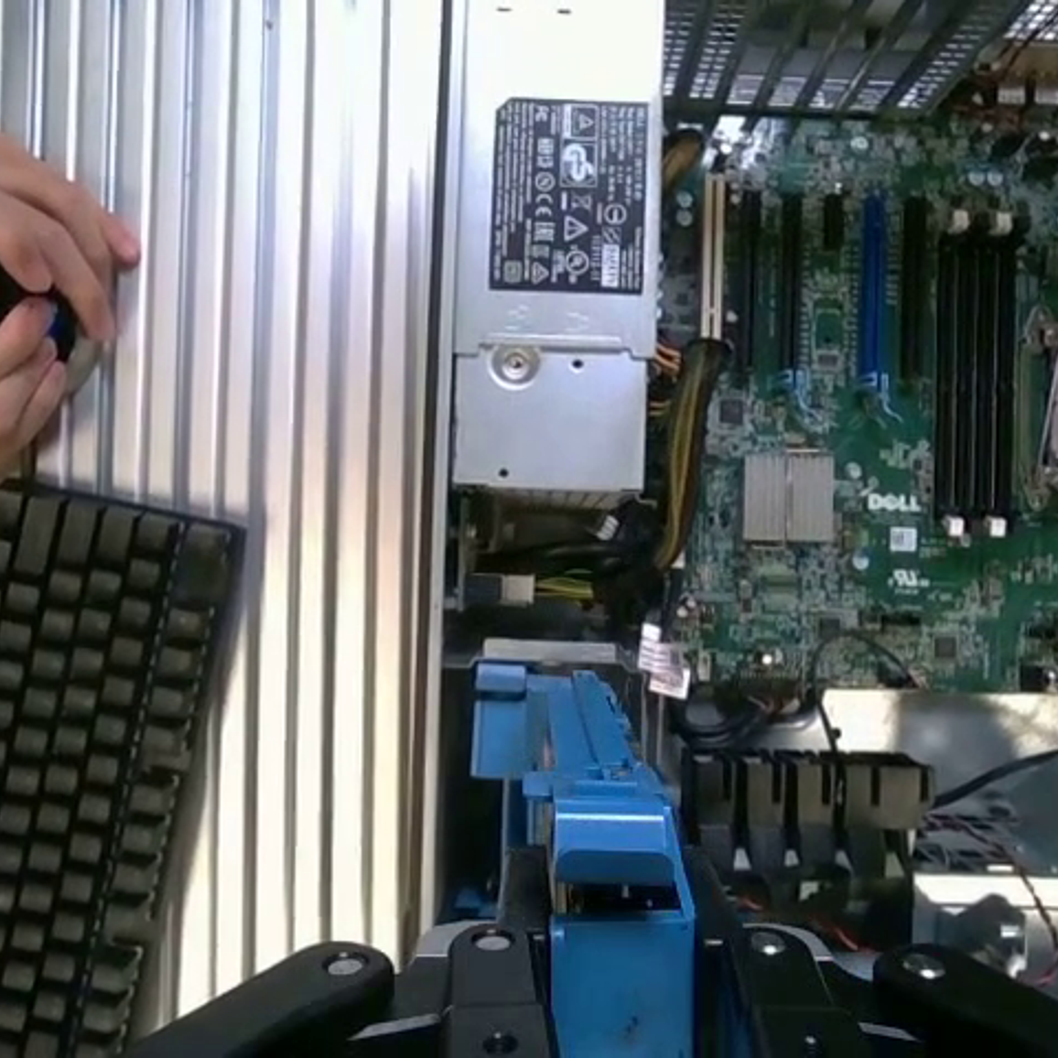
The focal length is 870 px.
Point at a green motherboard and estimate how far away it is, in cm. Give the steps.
Position in the image: (1003, 358)
Edge pixels: (954, 120), (954, 688)
Size in pixels = 688 - 120 = 568 px
Real size ≈ 28.2 cm
Depth = focal length * real size / size in pixels = 870 * 28.2 / 568 = 43.2 cm
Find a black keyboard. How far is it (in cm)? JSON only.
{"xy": [82, 677], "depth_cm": 41.0}
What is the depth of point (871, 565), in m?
0.423
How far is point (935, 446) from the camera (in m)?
0.422
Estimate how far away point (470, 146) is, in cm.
28.0
